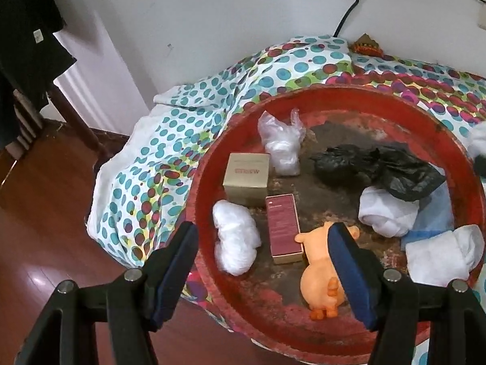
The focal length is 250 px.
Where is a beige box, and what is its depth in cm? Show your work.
Location: (247, 169)
Endpoints: (224, 177), (267, 180)
Size in pixels = √((267 - 224)² + (180 - 177)²) = 43 px
Actual size ≈ 4.4 cm
Distance from the camera = focal length × actual size / size in pixels = 250 × 4.4 / 43 = 25.6 cm
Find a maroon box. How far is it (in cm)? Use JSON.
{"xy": [281, 206], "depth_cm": 23.7}
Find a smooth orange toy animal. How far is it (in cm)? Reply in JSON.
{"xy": [321, 288], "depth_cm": 16.9}
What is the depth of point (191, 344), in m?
0.666
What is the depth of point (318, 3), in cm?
40.9
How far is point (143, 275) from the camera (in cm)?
7.1
